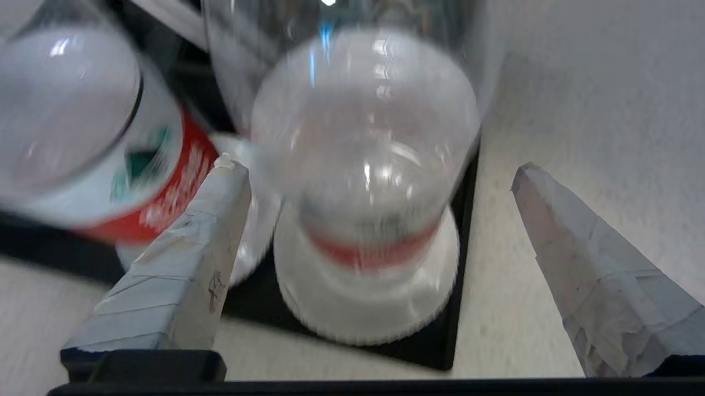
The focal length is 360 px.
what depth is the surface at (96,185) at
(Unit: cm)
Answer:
roughly 11.1 centimeters
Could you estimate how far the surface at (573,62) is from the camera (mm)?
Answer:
roughly 216 millimeters
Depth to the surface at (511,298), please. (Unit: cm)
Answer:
roughly 16.6 centimeters
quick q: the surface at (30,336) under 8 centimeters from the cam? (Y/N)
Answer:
N
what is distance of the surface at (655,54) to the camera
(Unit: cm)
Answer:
roughly 21.5 centimeters
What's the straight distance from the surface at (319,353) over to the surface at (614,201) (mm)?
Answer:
roughly 167 millimeters
